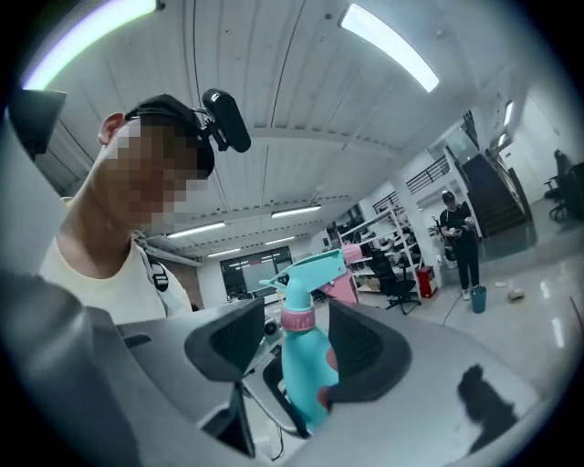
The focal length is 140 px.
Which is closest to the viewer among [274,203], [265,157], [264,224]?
[265,157]

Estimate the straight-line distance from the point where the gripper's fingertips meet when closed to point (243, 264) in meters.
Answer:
6.385

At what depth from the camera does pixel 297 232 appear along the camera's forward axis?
5.814 metres

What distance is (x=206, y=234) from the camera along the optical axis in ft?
12.446

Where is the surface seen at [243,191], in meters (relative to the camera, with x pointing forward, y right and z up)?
(2.495, -1.004, 0.798)

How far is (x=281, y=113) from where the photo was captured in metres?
1.272

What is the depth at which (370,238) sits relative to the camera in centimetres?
337.7

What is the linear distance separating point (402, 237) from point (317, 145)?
2332mm

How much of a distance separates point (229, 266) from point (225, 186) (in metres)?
4.568

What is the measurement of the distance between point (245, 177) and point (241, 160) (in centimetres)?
38.9

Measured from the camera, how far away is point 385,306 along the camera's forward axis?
2.412 m

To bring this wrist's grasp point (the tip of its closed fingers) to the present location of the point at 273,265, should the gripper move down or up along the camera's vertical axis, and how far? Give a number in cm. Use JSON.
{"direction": "down", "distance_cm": 143.2}

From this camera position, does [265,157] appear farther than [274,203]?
No

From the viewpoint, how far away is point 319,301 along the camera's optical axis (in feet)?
15.152

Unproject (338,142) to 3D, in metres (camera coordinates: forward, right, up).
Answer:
(1.696, 0.597, 1.279)

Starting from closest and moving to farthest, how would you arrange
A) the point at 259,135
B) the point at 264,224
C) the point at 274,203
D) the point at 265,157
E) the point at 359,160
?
1. the point at 259,135
2. the point at 265,157
3. the point at 359,160
4. the point at 274,203
5. the point at 264,224

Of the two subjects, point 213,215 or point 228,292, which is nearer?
point 213,215

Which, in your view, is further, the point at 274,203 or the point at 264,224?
the point at 264,224

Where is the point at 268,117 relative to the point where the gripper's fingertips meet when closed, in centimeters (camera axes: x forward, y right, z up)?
(117.2, -29.7, 137.2)

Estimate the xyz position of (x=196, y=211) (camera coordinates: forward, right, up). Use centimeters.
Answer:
(252.8, -208.0, 47.2)

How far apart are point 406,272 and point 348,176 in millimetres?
2483

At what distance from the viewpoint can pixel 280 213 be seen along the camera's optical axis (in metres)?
3.001

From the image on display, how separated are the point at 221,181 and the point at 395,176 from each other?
3580mm

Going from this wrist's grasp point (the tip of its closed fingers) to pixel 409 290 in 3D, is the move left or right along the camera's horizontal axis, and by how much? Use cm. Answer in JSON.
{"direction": "right", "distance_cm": 193.4}

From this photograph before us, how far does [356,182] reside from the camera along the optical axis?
343.4 cm

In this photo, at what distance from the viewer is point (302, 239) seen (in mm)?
6527

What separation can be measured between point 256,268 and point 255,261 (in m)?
0.332
